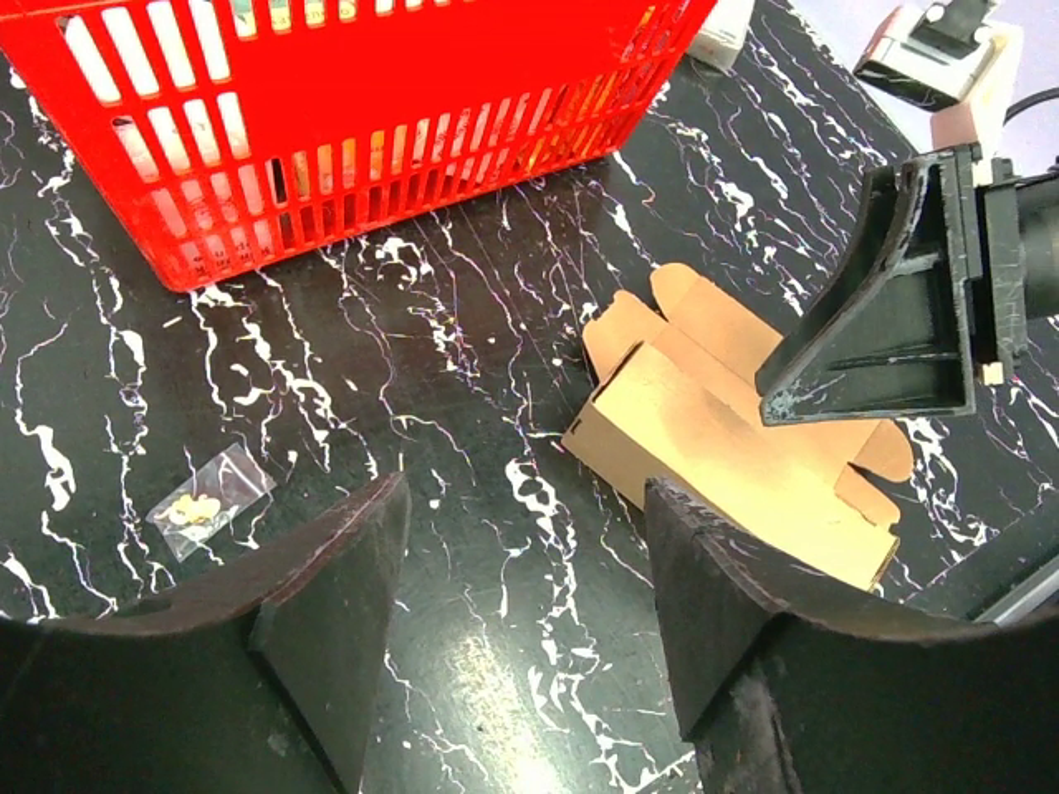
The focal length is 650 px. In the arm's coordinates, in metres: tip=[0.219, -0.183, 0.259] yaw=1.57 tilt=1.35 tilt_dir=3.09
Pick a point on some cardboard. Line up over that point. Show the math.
Cardboard: pixel (670, 412)
Where the gripper would land: (424, 631)
Error right in the picture ~ 0.116 m
Error up in the picture ~ 0.106 m
Picture right, in the arm's axes = (cos(yaw), sin(yaw)) = (cos(1.57), sin(1.57)) = (0.001, 1.000)
Picture up, in the arm's axes = (-sin(yaw), cos(yaw)) = (-1.000, 0.001)
Move = error right * picture right + error up * picture up = 0.116 * (0.001, 1.000) + 0.106 * (-1.000, 0.001) = (-0.106, 0.116) m
New position = tip + move = (0.219, -0.183) + (-0.106, 0.116) = (0.113, -0.067) m
Length of the move = sqrt((-0.106)**2 + 0.116**2) = 0.157 m
Lined up before the move (within 0.02 m)? 0.157 >= 0.02, so no
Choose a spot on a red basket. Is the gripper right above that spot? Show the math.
Red basket: pixel (252, 136)
Where the gripper would land: (424, 631)
Error right in the picture ~ -0.117 m
Error up in the picture ~ 0.214 m
Picture right, in the arm's axes = (cos(yaw), sin(yaw)) = (cos(1.57), sin(1.57)) = (0.001, 1.000)
Picture up, in the arm's axes = (-sin(yaw), cos(yaw)) = (-1.000, 0.001)
Move = error right * picture right + error up * picture up = -0.117 * (0.001, 1.000) + 0.214 * (-1.000, 0.001) = (-0.214, -0.117) m
New position = tip + move = (0.219, -0.183) + (-0.214, -0.117) = (0.005, -0.300) m
Length of the move = sqrt((-0.214)**2 + (-0.117)**2) = 0.244 m
Lined up (within 0.02 m)? 0.244 >= 0.02, so no
